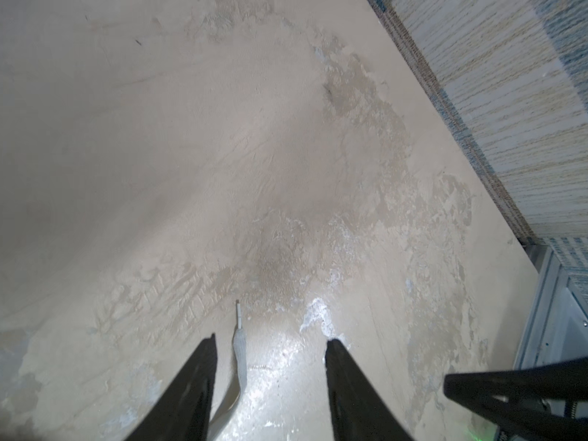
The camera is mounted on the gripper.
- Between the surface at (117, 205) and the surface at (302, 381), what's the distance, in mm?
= 200
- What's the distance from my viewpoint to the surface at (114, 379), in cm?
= 15.5
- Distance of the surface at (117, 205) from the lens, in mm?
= 165
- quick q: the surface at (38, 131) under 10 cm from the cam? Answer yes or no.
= no
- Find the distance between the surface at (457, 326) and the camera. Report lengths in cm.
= 32.3
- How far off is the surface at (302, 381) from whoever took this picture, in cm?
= 21.9
